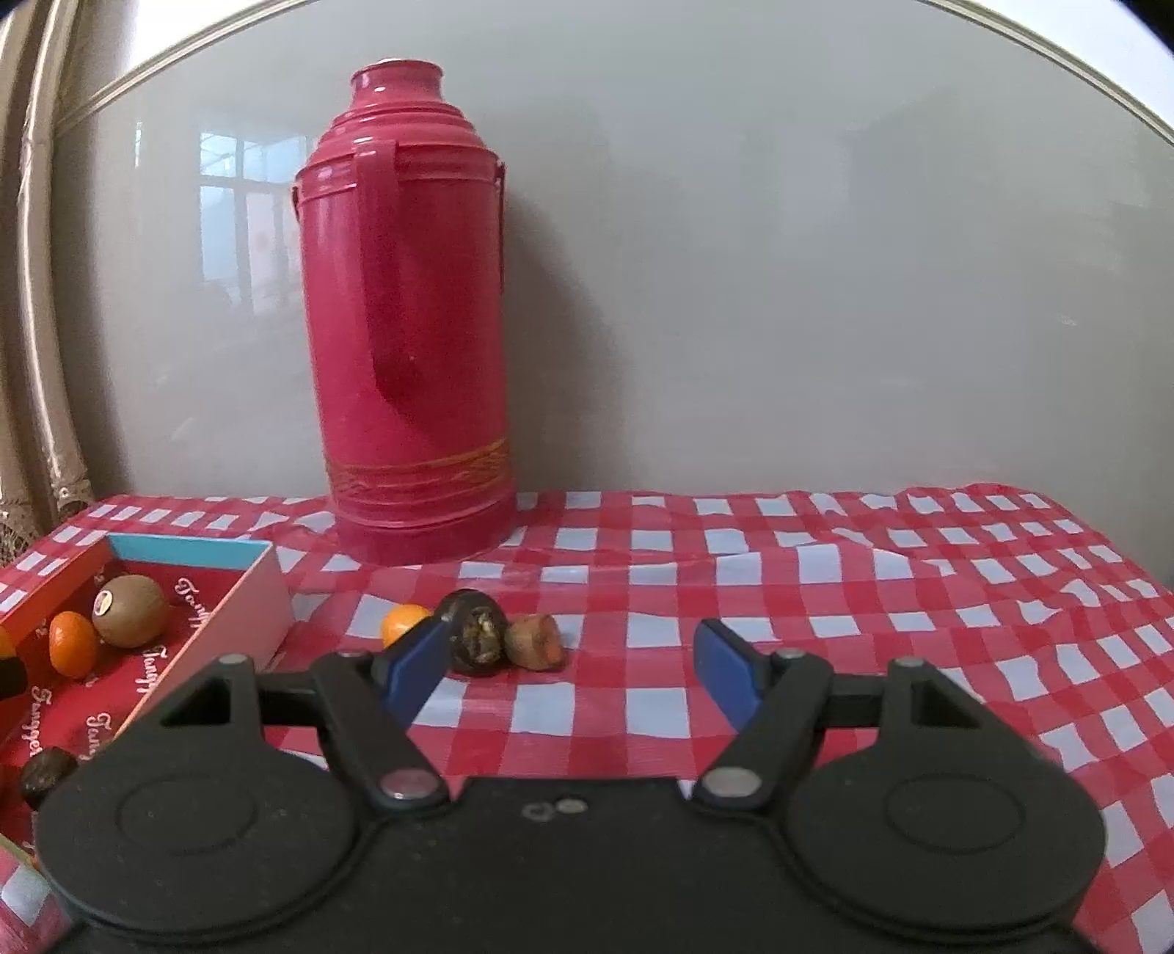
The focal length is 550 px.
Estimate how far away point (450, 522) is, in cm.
37.3
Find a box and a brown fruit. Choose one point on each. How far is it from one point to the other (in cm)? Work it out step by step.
Box: at (265, 588), depth: about 27.7 cm
Brown fruit: at (536, 643), depth: about 26.9 cm
Offset in the image plane: about 16.0 cm
Depth offset = 27.7 - 26.9 = 0.8 cm
Total distance = sqrt(offset in the image plane^2 + depth offset^2) = sqrt(16.0^2 + 0.8^2) = 16.0 cm
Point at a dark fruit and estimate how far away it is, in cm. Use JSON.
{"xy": [478, 639], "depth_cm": 26.6}
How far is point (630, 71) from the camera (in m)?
0.364
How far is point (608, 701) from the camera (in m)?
0.257
